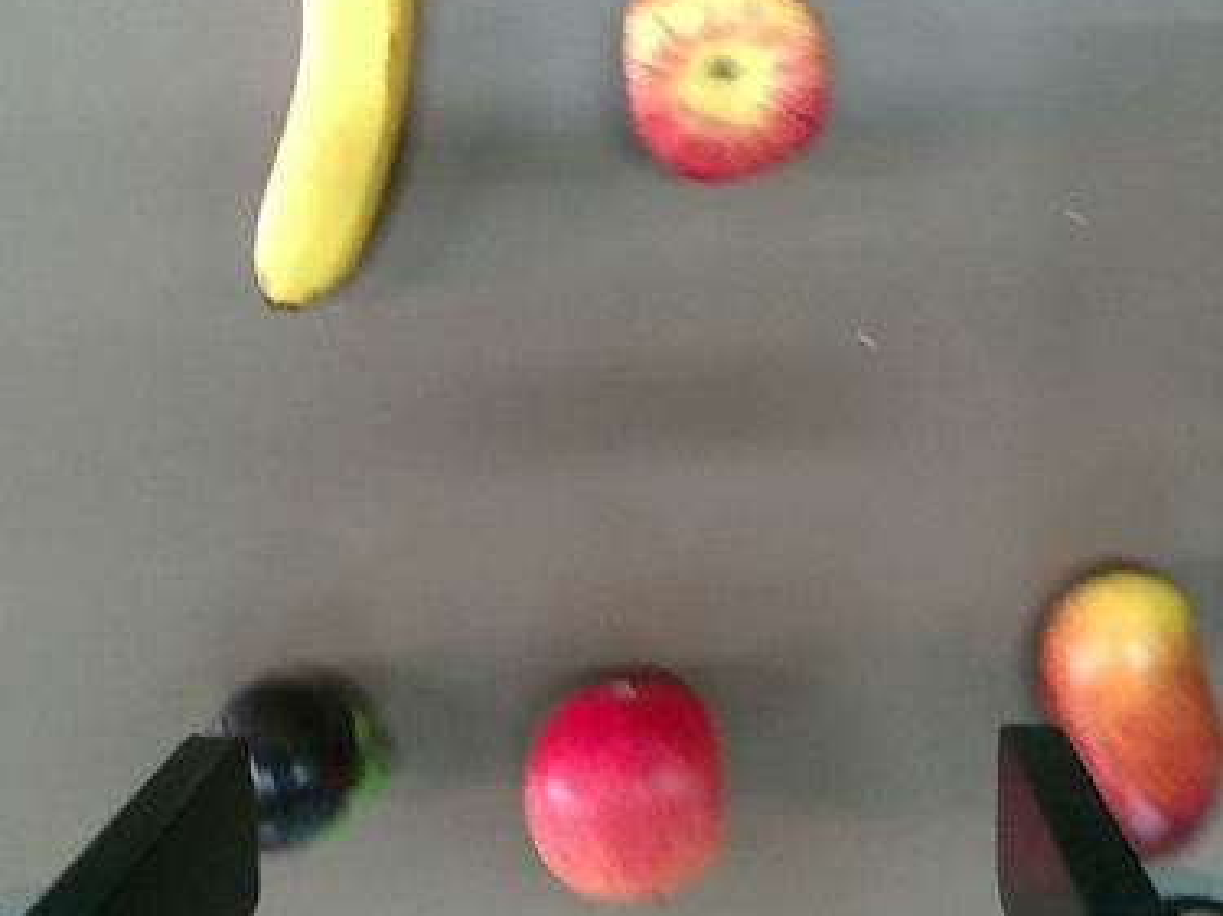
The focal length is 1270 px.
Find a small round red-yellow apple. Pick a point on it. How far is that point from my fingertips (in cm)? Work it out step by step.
Where the fingertips would meet: at (635, 759), depth: about 16.4 cm
Small round red-yellow apple: at (1120, 660), depth: about 46.4 cm
Ahead = object depth - fingertip depth = 46.4 - 16.4 = 30.0 cm
Right of the fingertips: about 16.0 cm
Down from the fingertips: about 7.7 cm
Straight-line distance = sqrt(ahead^2 + right^2 + down^2) = sqrt(30.0^2 + 16.0^2 + 7.7^2) = 34.9 cm
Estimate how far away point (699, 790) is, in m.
0.47
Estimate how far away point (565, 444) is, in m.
0.48
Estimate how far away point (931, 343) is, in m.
0.47
